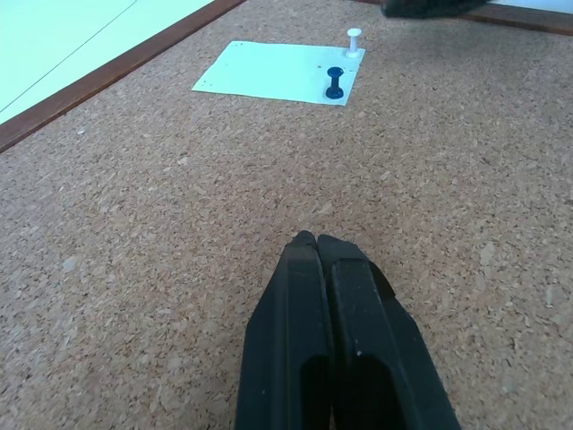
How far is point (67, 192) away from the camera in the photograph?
0.443 ft

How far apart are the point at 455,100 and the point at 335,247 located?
0.324ft

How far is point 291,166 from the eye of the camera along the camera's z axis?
0.434 ft

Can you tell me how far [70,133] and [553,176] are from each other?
19.5cm

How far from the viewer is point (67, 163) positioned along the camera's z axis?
14.6 cm

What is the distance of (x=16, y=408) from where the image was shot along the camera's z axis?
8.8 cm

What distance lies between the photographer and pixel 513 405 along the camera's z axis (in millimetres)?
79

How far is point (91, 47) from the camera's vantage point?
0.781ft

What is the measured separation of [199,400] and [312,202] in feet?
0.222

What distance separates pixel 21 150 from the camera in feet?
0.507

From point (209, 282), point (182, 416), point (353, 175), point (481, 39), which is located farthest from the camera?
point (481, 39)

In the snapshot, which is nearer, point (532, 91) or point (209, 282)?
point (209, 282)

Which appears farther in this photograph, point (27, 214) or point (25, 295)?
point (27, 214)

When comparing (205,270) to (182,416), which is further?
(205,270)

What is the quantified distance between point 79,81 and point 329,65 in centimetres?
13.1

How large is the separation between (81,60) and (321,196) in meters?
0.205

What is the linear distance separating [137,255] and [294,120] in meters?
0.082

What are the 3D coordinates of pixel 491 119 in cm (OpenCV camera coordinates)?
(8.1, -3.8, 13.8)

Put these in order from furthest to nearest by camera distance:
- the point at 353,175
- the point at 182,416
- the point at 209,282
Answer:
the point at 353,175 > the point at 209,282 > the point at 182,416

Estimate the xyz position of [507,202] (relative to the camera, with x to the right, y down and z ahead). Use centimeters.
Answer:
(7.1, -0.5, 11.3)

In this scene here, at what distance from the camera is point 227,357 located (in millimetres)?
91

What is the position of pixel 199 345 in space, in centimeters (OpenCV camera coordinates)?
(-2.3, 3.4, 9.4)

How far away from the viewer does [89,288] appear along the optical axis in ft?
0.353
